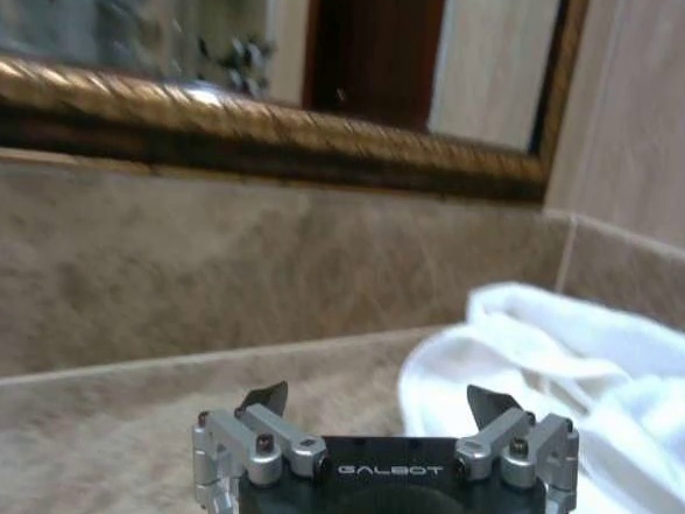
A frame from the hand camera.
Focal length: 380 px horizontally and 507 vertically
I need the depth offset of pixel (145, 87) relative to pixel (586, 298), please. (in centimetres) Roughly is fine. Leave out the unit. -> -19
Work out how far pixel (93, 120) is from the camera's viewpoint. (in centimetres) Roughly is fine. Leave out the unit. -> 28
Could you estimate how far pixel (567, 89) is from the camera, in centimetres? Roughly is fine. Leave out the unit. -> 44
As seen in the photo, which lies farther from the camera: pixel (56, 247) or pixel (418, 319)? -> pixel (418, 319)
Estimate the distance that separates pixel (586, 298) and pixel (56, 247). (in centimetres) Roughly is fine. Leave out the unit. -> 57
